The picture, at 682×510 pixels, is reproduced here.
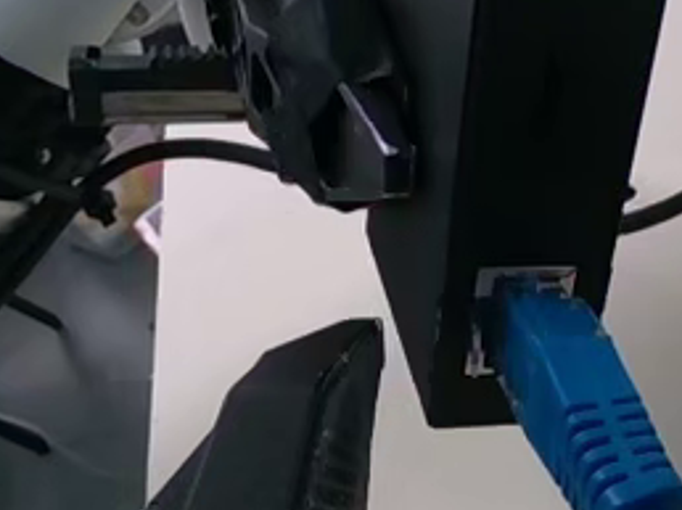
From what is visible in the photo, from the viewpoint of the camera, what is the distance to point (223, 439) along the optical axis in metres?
0.080

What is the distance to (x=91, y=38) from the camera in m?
0.270

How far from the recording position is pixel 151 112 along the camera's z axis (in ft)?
0.644

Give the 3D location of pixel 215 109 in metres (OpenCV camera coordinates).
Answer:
(-0.022, -0.027, 0.197)

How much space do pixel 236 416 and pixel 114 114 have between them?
0.389ft

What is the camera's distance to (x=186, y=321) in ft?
1.549

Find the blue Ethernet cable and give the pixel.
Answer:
(567,392)

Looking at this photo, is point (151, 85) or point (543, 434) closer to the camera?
point (543, 434)

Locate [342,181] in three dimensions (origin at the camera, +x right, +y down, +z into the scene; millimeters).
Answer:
(1, -10, 139)

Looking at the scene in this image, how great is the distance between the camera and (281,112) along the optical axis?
148mm

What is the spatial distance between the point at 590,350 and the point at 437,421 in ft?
0.101

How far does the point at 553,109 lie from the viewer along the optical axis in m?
0.114

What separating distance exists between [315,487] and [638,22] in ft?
0.210

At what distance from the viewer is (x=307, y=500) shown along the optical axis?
0.234 ft

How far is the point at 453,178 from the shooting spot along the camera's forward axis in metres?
0.118

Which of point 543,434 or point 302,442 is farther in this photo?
point 543,434
